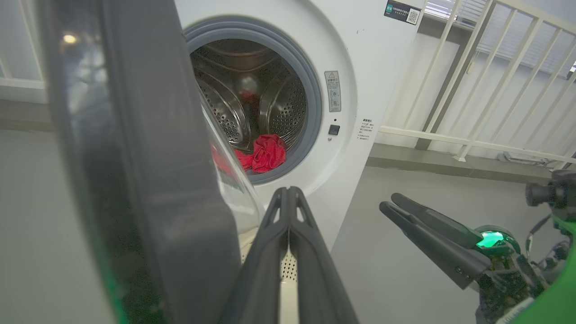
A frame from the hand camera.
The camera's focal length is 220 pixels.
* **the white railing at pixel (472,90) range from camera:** 53 in.
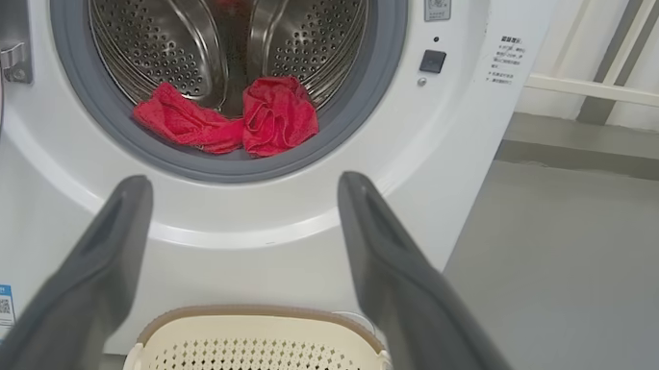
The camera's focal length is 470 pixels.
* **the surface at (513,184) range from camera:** 56 in.
